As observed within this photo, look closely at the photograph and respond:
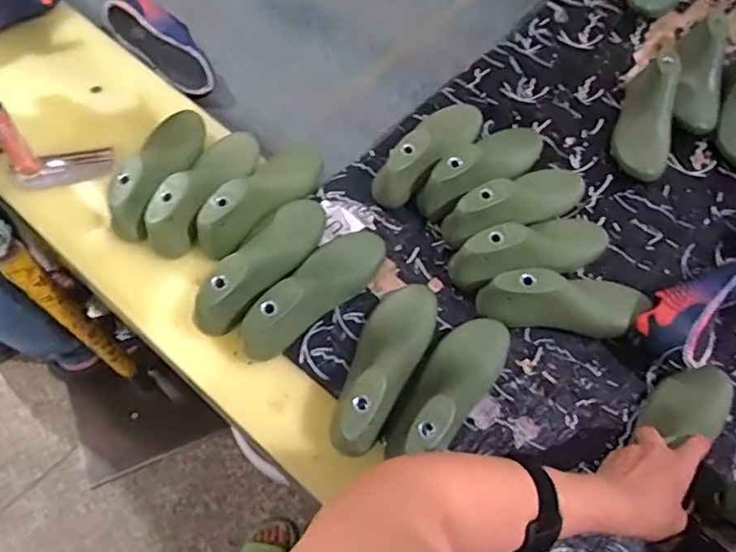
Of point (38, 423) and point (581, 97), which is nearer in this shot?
point (581, 97)

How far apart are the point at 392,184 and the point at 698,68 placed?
0.555 metres

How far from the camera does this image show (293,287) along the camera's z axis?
0.594 metres

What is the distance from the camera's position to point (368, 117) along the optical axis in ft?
3.128

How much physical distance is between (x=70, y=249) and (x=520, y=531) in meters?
0.596

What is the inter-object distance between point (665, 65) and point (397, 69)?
0.408m

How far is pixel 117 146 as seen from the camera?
32.10 inches

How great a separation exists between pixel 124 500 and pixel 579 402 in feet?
3.374

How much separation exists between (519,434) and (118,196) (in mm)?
527

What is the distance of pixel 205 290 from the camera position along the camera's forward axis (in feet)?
1.954

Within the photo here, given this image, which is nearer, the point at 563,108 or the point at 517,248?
the point at 517,248

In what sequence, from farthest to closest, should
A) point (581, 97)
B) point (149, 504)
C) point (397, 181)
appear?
point (149, 504) → point (581, 97) → point (397, 181)

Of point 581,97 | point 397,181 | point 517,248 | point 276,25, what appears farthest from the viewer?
point 276,25

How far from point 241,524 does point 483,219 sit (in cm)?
95.0

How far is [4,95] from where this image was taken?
33.04 inches

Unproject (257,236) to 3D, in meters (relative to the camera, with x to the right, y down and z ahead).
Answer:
(-0.130, -0.047, 0.682)

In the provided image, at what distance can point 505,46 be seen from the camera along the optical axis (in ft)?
3.141

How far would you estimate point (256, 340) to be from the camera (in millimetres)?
601

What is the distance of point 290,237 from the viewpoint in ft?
2.242

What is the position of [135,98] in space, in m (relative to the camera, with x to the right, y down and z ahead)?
(-0.339, -0.259, 0.850)

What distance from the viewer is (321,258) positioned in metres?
0.686

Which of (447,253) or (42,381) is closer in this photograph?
(447,253)

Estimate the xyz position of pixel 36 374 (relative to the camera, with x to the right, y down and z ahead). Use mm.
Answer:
(-784, 234, 1373)
